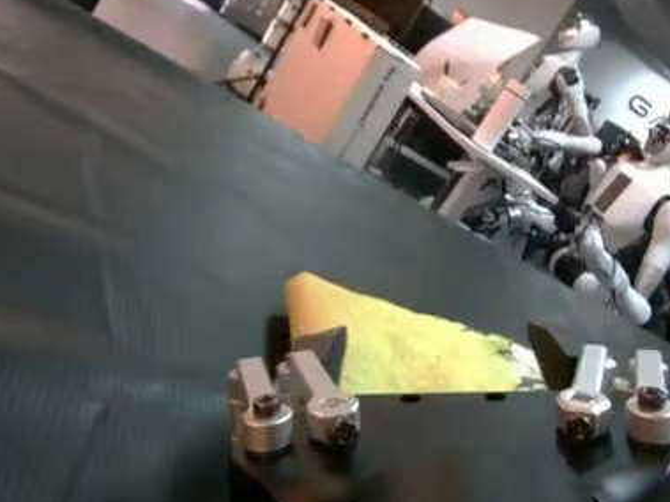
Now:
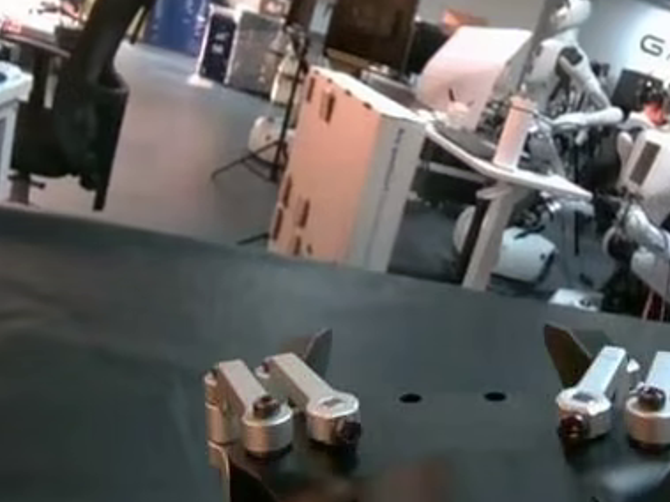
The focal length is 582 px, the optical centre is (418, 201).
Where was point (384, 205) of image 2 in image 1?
[355, 138]
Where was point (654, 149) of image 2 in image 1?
[626, 181]
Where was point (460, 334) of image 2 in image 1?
[416, 232]
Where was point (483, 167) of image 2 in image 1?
[461, 138]
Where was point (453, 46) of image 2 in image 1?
[459, 31]
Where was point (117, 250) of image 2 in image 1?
[64, 15]
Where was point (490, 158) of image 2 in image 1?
[470, 134]
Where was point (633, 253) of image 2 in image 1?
[579, 274]
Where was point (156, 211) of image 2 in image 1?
hidden
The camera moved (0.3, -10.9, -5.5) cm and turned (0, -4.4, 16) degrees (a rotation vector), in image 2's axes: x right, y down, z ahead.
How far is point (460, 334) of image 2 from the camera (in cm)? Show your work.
Match in image 1: (416, 232)
Lens distortion: small
Corrected for the turn = (416, 232) rotated by (0, 4.4, -16) degrees = (469, 225)
Parallax in y = 225 - 334 = -109 px
Pixels from centre = 225 - 201 = 24 px
Depth = (focal length * move down - pixels from centre * move ahead) / parallax = (582 * (-10.9) - 24 * (-5.5)) / (-109) = (-6343.8 - (-132)) / (-109) = -6211.8 / (-109) = 57.0 cm
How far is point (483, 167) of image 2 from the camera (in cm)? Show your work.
Match in image 1: (461, 138)
Lens distortion: small
Corrected for the turn = (461, 138) rotated by (0, 4.4, -16) degrees = (486, 122)
Parallax in y = 122 - 167 = -45 px
Pixels from centre = 122 - 201 = -79 px
Depth = (focal length * move down - pixels from centre * move ahead) / parallax = (582 * (-10.9) - (-79) * (-5.5)) / (-45) = (-6343.8 - 434.5) / (-45) = -6778.3 / (-45) = 150.6 cm
